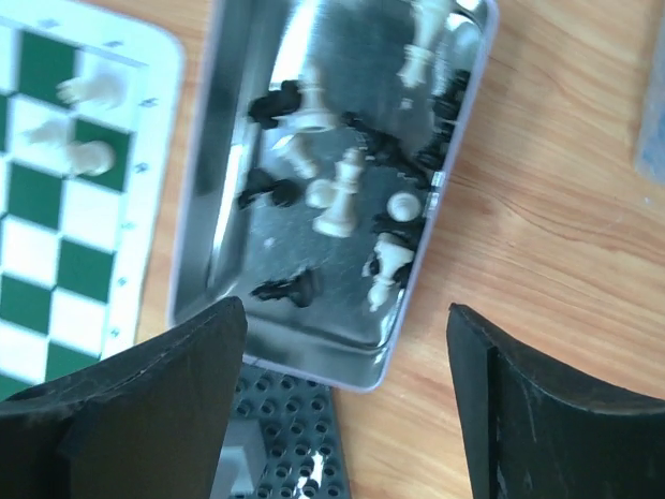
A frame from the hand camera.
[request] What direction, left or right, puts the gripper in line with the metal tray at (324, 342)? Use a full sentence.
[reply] The side of the gripper that the metal tray at (324, 342) is on is the left.
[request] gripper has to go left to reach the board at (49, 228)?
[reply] yes
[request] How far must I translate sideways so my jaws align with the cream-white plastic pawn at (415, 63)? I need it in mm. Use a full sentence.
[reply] The lateral shift required before the jaws line up with the cream-white plastic pawn at (415, 63) is 32 mm right.
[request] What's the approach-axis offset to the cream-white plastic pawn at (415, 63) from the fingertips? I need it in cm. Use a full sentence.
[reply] To be level with the cream-white plastic pawn at (415, 63), the gripper must still advance 13.6 cm.
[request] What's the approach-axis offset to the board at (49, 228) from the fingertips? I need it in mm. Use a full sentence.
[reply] The board at (49, 228) lies ahead of the gripper tips, along the gripper axis, by 110 mm.
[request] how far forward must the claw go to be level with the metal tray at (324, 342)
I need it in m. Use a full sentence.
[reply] Along the tool axis, the metal tray at (324, 342) sits beyond the tool tip by 0.057 m.
